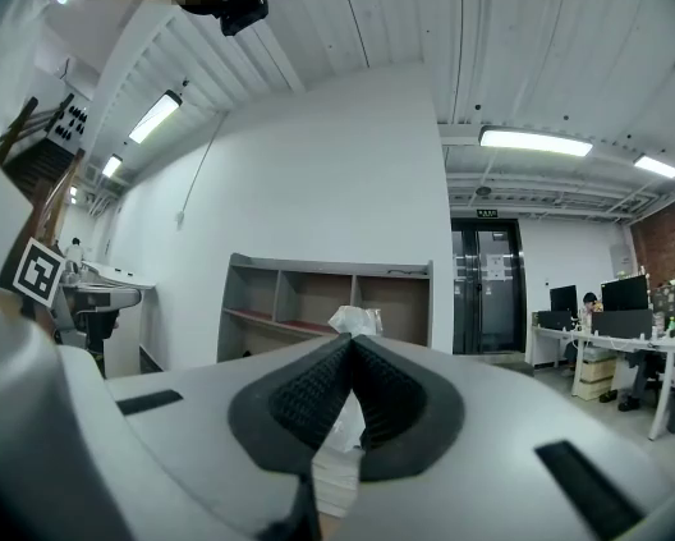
The spot at (457, 365) is how far from the camera?
a) 0.110 metres
b) 0.169 metres
c) 0.072 metres
d) 0.258 metres
c)

What's the distance to the spot at (487, 311) from the camera position?
a) 2.886 metres
b) 1.771 metres
a)

How far from the spot at (191, 124) is the spot at (233, 118)?
a) 0.974 metres
b) 0.453 metres
c) 0.309 metres
d) 0.664 metres
a)

If I'm looking through this camera, how far away is the spot at (233, 118)?
a) 2.445 metres
b) 1.519 metres
b)

Looking at this photo, is the spot at (377, 102) farther from the camera than the spot at (281, 368)?
a) Yes
b) No
a)

Which is at a greater distance from the camera, the spot at (191, 124) or the spot at (311, 125)?
a) the spot at (191, 124)
b) the spot at (311, 125)
a)

